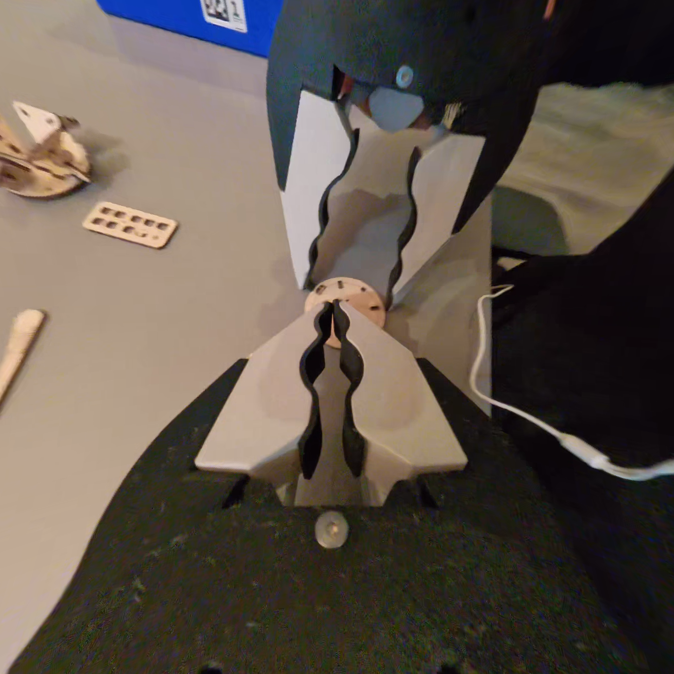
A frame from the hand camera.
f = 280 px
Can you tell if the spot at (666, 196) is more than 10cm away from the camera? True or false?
true
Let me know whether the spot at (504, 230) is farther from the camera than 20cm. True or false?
true
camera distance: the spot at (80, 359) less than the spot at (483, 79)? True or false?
false
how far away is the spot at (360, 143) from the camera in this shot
25.9cm
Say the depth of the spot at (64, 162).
18.3cm
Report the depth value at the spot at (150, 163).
21.8cm
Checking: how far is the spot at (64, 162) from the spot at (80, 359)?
13.2cm
